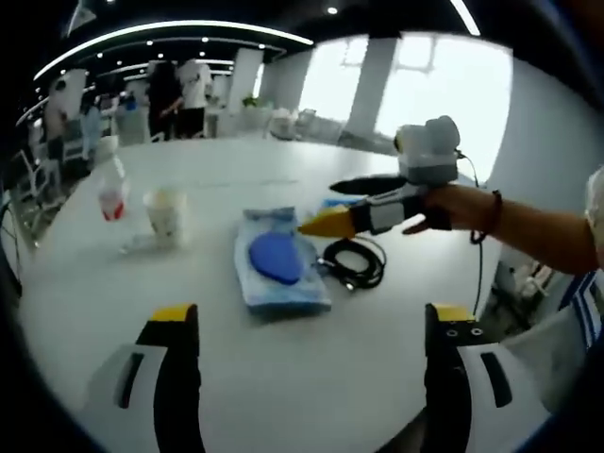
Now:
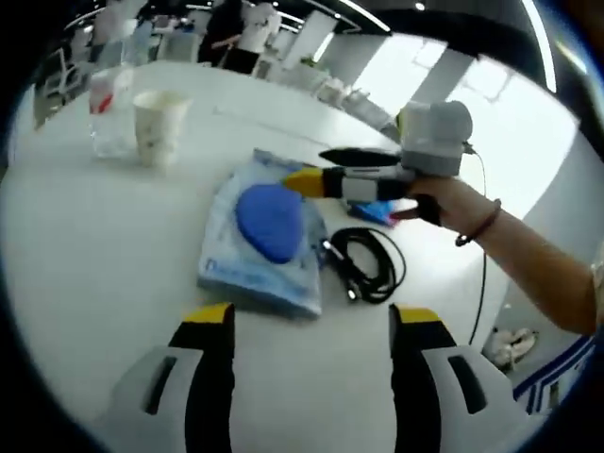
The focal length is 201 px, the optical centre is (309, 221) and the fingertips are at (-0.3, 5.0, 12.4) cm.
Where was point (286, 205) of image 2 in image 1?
[283, 243]
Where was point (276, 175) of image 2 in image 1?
[267, 224]
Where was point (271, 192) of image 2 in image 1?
[269, 237]
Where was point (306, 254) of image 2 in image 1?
[309, 271]
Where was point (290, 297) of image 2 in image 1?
[309, 300]
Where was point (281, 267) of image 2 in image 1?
[295, 285]
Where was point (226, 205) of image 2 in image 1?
[242, 258]
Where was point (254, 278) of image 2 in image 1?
[280, 296]
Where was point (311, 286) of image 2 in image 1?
[320, 290]
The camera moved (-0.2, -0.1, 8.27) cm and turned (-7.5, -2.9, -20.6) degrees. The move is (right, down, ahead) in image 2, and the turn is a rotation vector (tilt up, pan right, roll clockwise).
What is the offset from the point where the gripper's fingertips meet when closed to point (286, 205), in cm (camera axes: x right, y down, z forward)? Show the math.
In image 1: (283, 243)
Lens distortion: small
With the camera's turn undone = (283, 243) rotated by (7.5, 2.9, 20.6) degrees = (292, 208)
Parallax in x = 292 - 286 = 6 px, too small to triangulate
Depth: about 22.8 cm
Right of the camera = (x - centre x) * depth / focal length = (286 - 309) * 22.8 / 201 = -2.6 cm
Down from the camera = (y - centre y) * depth / focal length = (205 - 221) * 22.8 / 201 = -1.8 cm
From the fingertips = (right, down, depth) - fingertips = (-2.6, -1.8, 22.8) - (-0.3, 5.0, 12.4) = (-2.3, -6.8, 10.4) cm
Between the fingers? no
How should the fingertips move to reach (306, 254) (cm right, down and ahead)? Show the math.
In image 1: (309, 271)
Lens distortion: too large to triangulate
Depth: about 20.2 cm
Right of the camera = (x - centre x) * depth / focal length = (306 - 309) * 20.2 / 201 = -0.3 cm
Down from the camera = (y - centre y) * depth / focal length = (254 - 221) * 20.2 / 201 = 3.3 cm
From the fingertips = (right, down, depth) - fingertips = (-0.3, 3.3, 20.2) - (-0.3, 5.0, 12.4) = (0.0, -1.7, 7.8) cm
Between the fingers? no
